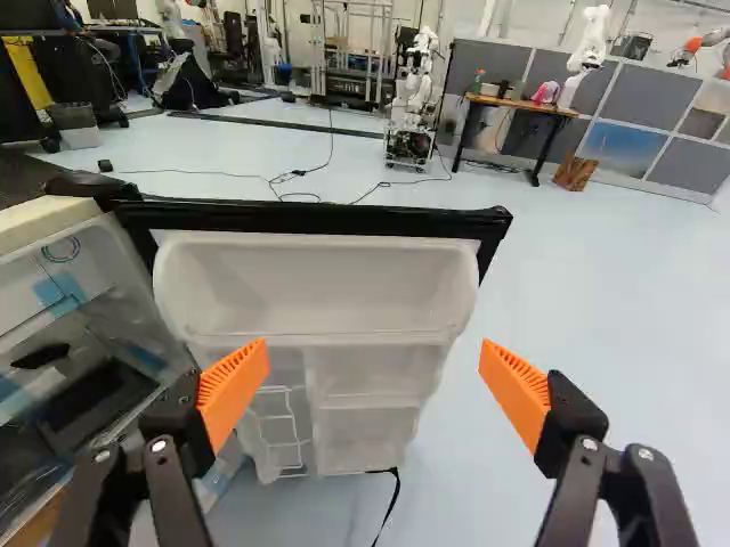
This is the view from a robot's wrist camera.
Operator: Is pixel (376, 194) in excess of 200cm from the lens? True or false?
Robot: True
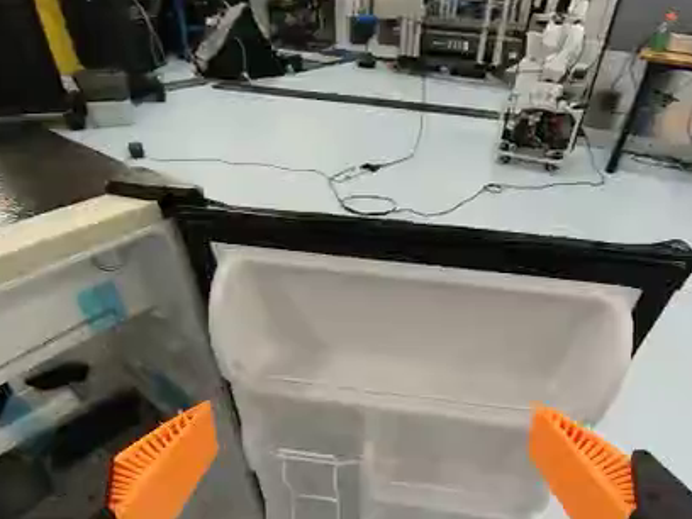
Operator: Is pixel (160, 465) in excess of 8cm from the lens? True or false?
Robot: True
